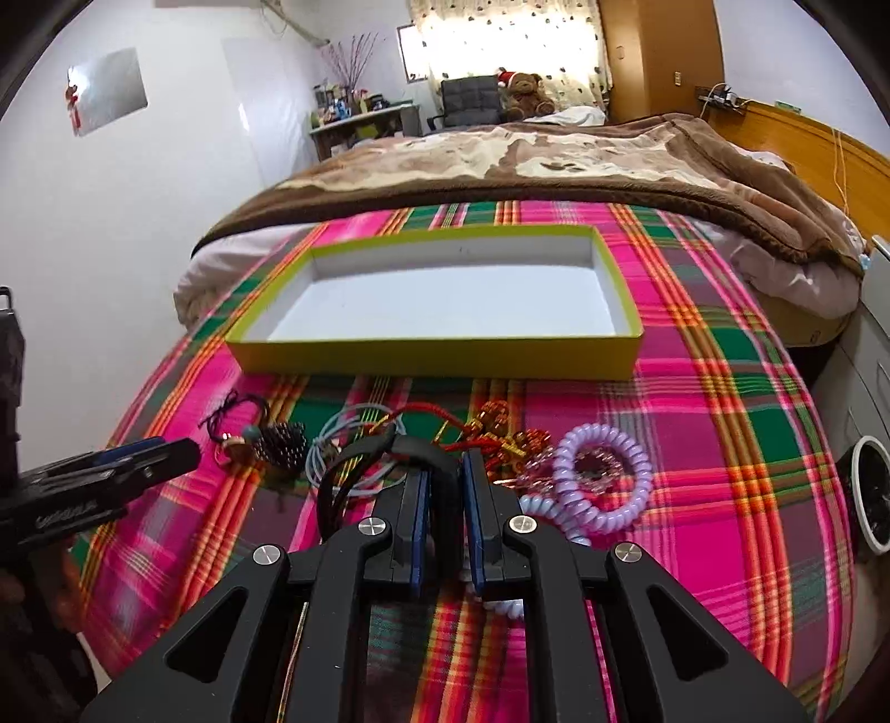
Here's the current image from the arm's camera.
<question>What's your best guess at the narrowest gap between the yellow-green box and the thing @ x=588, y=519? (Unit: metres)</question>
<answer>0.039</answer>
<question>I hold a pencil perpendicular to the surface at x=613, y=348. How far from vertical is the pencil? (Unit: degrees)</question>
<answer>89</answer>
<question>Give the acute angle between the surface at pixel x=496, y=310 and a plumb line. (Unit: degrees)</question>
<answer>89</answer>
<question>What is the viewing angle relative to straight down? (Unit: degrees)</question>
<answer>46</answer>
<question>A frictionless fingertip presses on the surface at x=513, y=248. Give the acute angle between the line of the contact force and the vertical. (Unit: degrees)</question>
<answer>70</answer>
